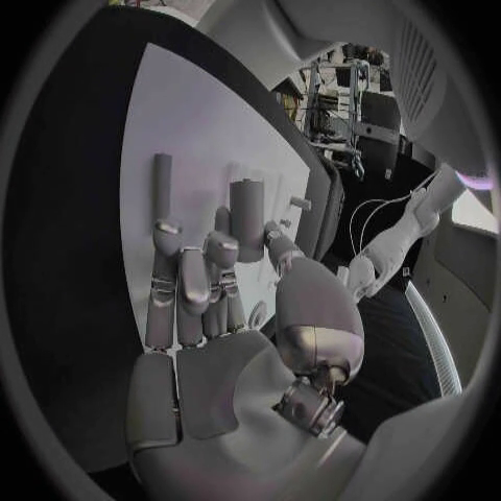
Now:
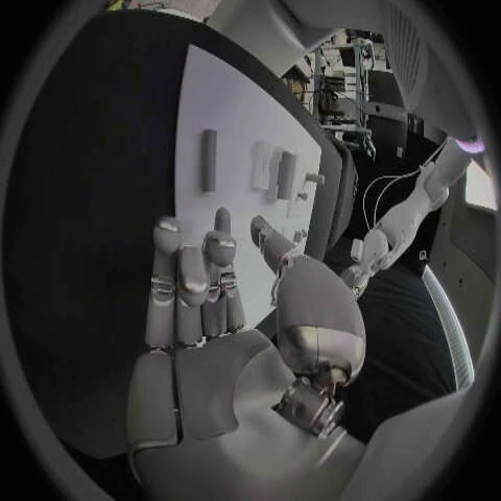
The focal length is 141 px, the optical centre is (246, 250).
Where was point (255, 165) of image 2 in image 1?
[228, 190]
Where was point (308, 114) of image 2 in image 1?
[298, 132]
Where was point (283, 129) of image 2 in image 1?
[266, 147]
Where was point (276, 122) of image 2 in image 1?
[258, 139]
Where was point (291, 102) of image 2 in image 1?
[279, 117]
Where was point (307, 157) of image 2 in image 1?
[293, 178]
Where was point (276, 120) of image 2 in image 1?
[258, 136]
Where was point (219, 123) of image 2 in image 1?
[182, 139]
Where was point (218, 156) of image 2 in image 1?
[179, 180]
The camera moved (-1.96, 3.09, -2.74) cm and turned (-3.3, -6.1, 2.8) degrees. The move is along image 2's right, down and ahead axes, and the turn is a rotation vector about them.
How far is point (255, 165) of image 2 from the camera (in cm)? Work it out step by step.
Match in image 1: (228, 190)
Lens distortion: too large to triangulate
Estimated depth ≈ 18.6 cm
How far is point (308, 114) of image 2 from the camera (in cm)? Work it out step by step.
Match in image 1: (298, 132)
Lens distortion: too large to triangulate
Estimated depth ≈ 24.3 cm
